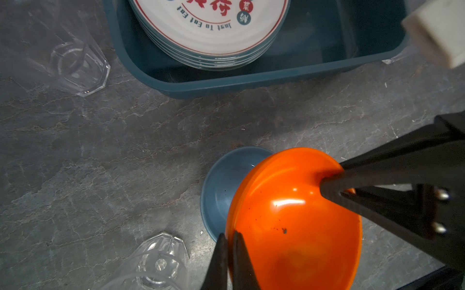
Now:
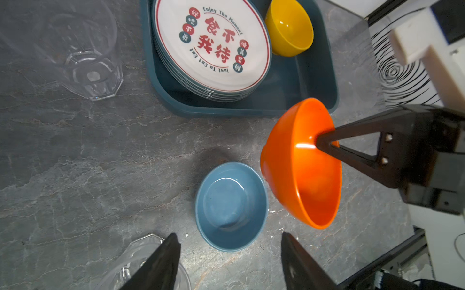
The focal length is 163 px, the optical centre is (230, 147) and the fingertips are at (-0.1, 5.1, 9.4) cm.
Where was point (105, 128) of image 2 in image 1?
[101, 125]
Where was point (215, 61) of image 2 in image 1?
[211, 17]
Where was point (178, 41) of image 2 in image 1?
[161, 1]
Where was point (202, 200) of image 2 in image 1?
[213, 195]
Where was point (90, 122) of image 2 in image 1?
[85, 120]
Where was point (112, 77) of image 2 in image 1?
[92, 65]
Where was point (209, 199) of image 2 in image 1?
[224, 192]
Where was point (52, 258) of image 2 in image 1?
[74, 257]
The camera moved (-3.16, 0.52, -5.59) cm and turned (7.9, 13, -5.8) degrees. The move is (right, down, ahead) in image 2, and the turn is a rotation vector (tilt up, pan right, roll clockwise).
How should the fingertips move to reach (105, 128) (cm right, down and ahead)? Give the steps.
In image 1: (101, 125)
Lens distortion: small
With the camera's turn undone = (101, 125) rotated by (-7.9, -13, 5.8) degrees = (32, 127)
Parallax in x = 32 - 105 = -73 px
Pixels from centre = 32 - 230 = -198 px
Depth = (focal length × move right - pixels from centre × move ahead) / parallax = (163 × (-3.16) - (-198) × (-5.59)) / (-73) = (-515.08 - 1106.82) / (-73) = -1621.9 / (-73) = 22.2 cm
Right of the camera = (x - centre x) × depth / focal length = (105 - 230) × 22.2 / 163 = -17.0 cm
Down from the camera = (y - centre y) × depth / focal length = (128 - 147) × 22.2 / 163 = -2.6 cm
Offset = (right, down, depth) - fingertips = (-17.0, -2.6, 22.2) - (-0.1, 5.1, 9.4) = (-16.9, -7.7, 12.8) cm
Between the fingers? no
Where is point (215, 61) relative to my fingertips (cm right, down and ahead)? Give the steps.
In image 1: (211, 17)
Lens distortion: small
With the camera's turn undone = (211, 17) rotated by (-7.9, -13, 5.8) degrees = (187, 43)
Parallax in x = 187 - 215 = -28 px
Pixels from centre = 187 - 230 = -43 px
Depth = (focal length × move right - pixels from centre × move ahead) / parallax = (163 × (-3.16) - (-43) × (-5.59)) / (-28) = (-515.08 - 240.37) / (-28) = -755.45 / (-28) = 27.0 cm
Right of the camera ≈ -2.6 cm
Down from the camera ≈ -13.4 cm
Offset = (right, down, depth) - fingertips = (-2.6, -13.4, 27.0) - (-0.1, 5.1, 9.4) = (-2.5, -18.5, 17.6) cm
Between the fingers? no
